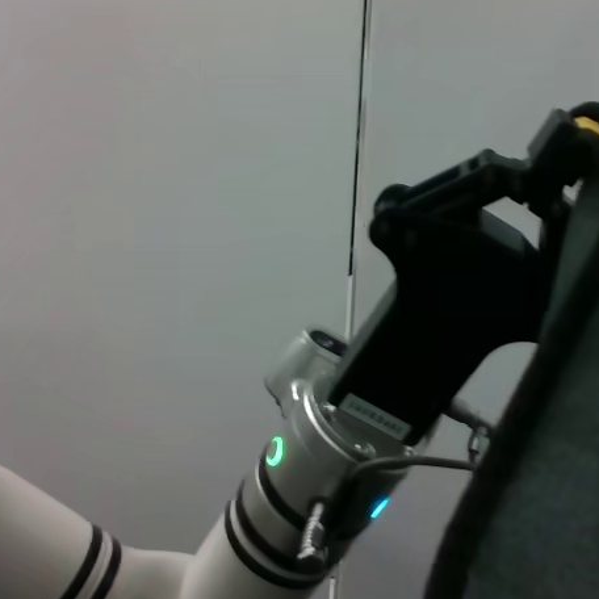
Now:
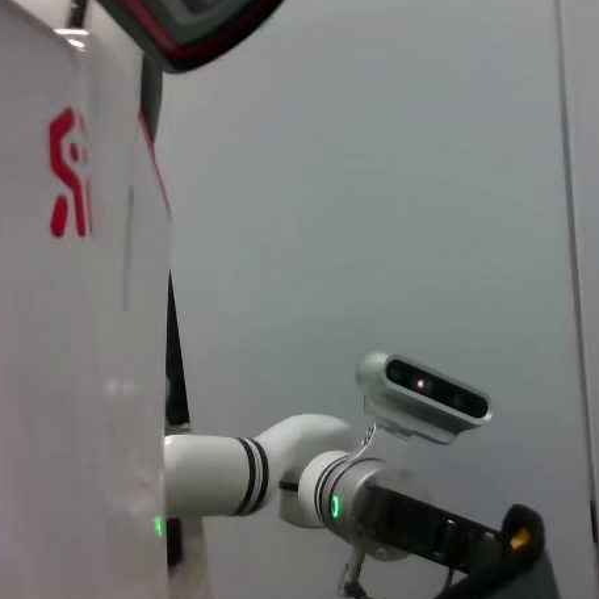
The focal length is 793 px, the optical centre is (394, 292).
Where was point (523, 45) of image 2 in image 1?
[312, 72]
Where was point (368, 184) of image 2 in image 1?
[108, 188]
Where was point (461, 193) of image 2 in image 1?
[220, 218]
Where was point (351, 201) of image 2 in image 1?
[83, 204]
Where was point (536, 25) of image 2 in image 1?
[329, 55]
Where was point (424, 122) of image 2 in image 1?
[189, 132]
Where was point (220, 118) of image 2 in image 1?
out of view
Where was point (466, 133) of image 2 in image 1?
[236, 152]
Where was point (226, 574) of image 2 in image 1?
out of view
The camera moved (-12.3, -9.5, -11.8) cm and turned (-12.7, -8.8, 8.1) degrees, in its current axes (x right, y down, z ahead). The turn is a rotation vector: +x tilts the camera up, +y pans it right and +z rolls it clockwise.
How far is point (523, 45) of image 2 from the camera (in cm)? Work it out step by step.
In image 1: (312, 72)
Lens distortion: small
Without the rotation = (312, 72) rotated by (12.7, 8.8, -8.1) degrees = (386, -124)
Disparity in y = -124 - 45 = -169 px
Pixels from centre = -124 - 292 = -416 px
Depth = (focal length × move down - pixels from centre × move ahead) / disparity = (793 × (-9.5) - (-416) × (-11.8)) / (-169) = (-7533.5 - 4908.8) / (-169) = -12442.3 / (-169) = 73.6 cm
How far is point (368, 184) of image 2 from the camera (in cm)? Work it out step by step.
In image 1: (108, 188)
Lens distortion: small
Without the rotation = (108, 188) rotated by (12.7, 8.8, -8.1) degrees = (205, 44)
Disparity in x = 205 - 368 = -163 px
Pixels from centre = 205 - 394 = -189 px
Depth = (focal length × move right - pixels from centre × move ahead) / disparity = (793 × (-12.3) - (-189) × (-11.8)) / (-163) = (-9753.9 - 2230.2) / (-163) = -11984.1 / (-163) = 73.5 cm
